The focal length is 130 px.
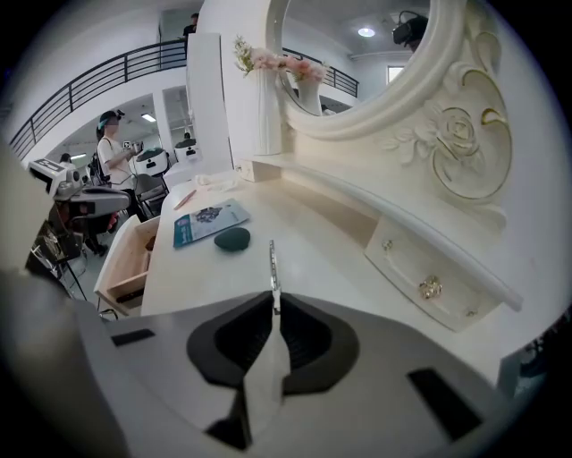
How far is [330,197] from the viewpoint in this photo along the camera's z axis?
319 mm

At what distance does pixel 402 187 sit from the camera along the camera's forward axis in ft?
0.492

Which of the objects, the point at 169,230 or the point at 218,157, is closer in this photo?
the point at 169,230

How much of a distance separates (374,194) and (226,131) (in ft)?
4.085

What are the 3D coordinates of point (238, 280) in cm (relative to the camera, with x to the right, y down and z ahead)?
(-5.0, 6.3, 15.5)

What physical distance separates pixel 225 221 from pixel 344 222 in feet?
0.743

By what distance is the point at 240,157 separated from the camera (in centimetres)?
44.6

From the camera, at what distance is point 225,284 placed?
0.150m

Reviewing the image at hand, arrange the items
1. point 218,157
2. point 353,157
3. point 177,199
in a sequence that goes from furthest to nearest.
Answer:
1. point 218,157
2. point 177,199
3. point 353,157

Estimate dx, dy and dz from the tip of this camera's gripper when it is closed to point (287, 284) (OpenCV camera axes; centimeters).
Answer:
(1.6, 1.1, 4.2)

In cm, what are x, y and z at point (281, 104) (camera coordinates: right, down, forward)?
(0.8, -34.1, 29.0)

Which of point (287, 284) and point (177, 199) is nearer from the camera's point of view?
point (287, 284)

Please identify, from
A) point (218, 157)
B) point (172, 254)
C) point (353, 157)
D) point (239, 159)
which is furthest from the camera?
point (218, 157)

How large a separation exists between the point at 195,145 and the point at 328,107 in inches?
100.15

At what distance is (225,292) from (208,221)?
0.161 meters

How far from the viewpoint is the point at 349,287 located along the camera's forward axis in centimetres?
14.0

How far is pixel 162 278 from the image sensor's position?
153mm

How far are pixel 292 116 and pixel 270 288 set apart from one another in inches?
15.90

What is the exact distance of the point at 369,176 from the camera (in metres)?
0.184

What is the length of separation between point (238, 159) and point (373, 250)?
514 millimetres

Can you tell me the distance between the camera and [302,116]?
0.916 ft

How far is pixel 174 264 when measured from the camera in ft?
0.568

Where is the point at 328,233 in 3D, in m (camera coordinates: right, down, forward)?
(0.082, 0.008, 0.216)

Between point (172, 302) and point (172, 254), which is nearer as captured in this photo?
point (172, 302)

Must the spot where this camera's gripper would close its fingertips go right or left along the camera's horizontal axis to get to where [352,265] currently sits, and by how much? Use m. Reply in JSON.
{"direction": "right", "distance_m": 0.105}

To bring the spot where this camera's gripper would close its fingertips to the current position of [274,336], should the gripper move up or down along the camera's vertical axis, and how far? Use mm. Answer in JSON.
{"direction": "down", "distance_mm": 55}

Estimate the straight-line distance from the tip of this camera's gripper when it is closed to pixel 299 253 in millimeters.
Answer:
89
